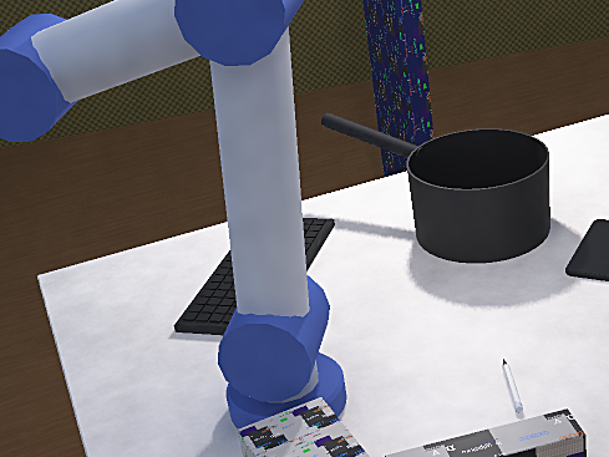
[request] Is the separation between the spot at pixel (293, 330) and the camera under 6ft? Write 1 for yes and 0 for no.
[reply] 1
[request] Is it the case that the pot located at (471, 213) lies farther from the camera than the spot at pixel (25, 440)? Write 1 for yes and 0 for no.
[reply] 0
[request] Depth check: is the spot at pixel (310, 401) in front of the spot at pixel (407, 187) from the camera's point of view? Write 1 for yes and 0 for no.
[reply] 1
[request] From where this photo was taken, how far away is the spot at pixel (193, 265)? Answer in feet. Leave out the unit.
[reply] 5.3
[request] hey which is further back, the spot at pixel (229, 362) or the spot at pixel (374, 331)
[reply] spot at pixel (374, 331)
